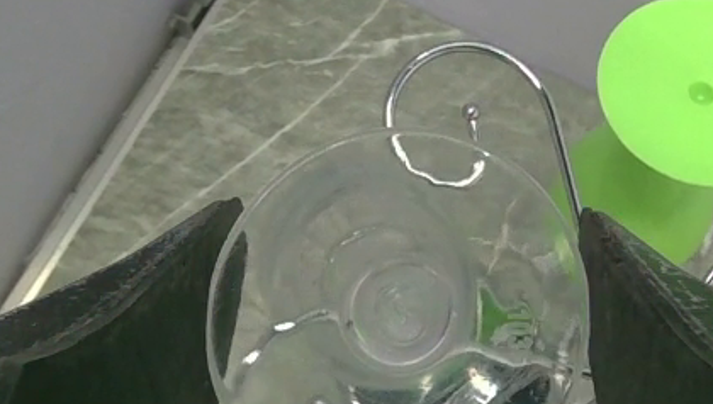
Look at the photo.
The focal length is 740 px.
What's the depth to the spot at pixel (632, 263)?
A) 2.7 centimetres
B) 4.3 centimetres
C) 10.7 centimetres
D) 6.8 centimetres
C)
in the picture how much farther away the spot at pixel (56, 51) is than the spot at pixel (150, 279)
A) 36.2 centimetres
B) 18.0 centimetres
A)
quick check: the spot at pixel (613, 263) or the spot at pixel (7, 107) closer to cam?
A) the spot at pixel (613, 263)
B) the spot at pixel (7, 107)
A)
